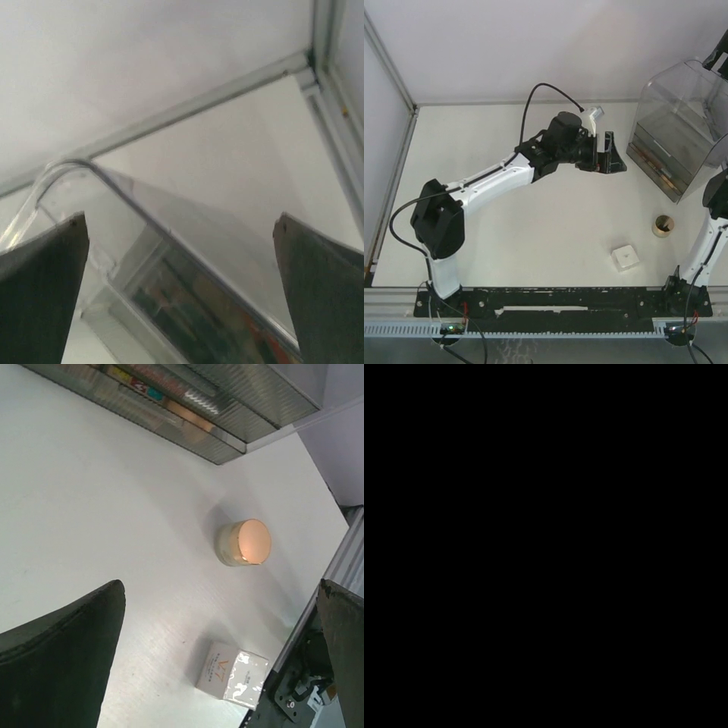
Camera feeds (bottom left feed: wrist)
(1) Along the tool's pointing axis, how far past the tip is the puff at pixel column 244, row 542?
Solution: Approximately 6.6 inches.
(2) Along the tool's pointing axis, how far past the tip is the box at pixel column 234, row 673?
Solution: Approximately 1.5 inches.
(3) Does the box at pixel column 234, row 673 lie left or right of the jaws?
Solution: Right.
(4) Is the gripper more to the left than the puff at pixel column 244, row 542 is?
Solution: Yes.
